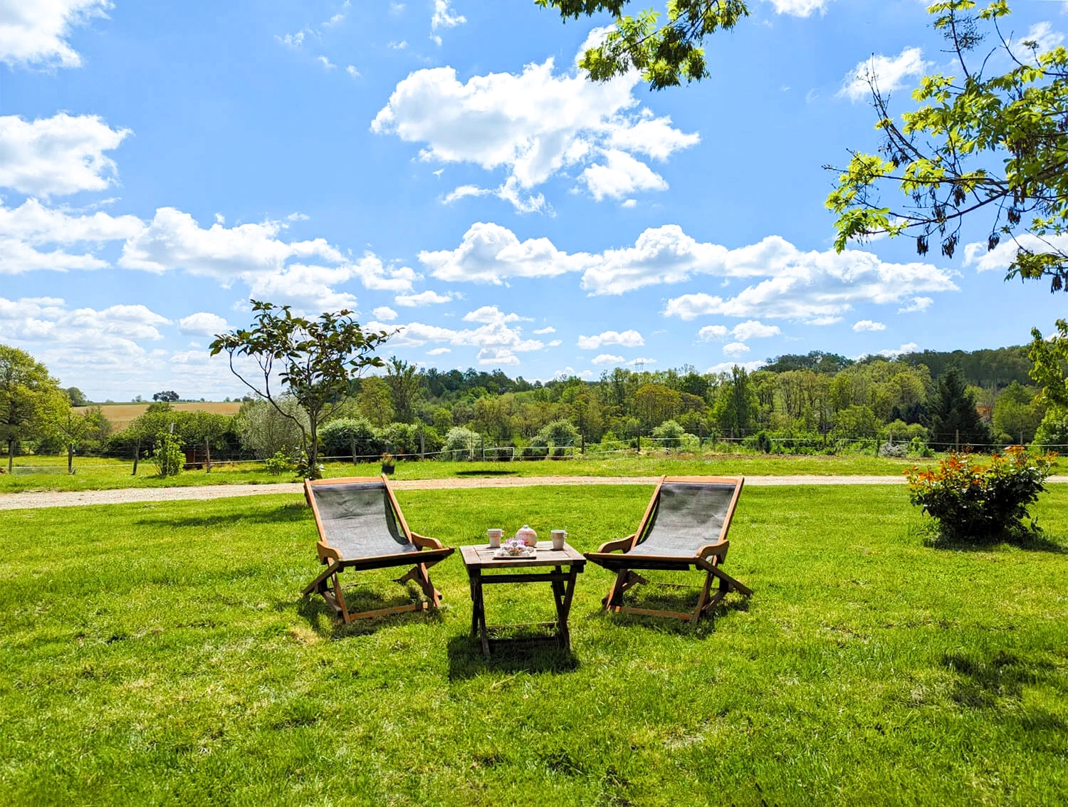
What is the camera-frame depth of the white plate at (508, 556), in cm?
414.8
